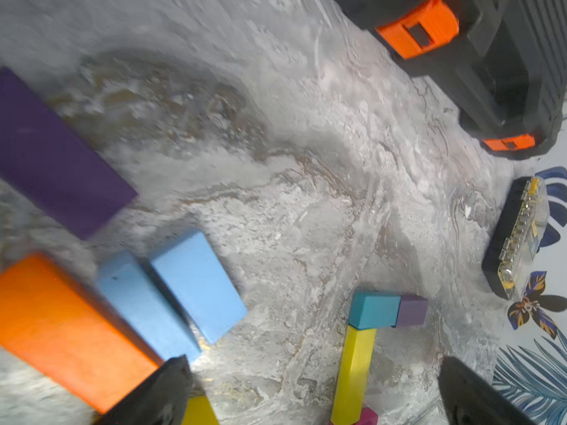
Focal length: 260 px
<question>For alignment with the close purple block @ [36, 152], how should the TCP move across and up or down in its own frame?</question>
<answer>left 4.3 inches; up 2.6 inches</answer>
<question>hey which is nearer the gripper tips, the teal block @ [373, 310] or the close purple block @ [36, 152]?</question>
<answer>close purple block</answer>
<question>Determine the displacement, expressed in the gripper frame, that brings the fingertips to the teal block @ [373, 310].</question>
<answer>right 2.2 inches; down 3.7 inches; forward 5.0 inches</answer>
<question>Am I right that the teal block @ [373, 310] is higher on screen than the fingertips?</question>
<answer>yes</answer>
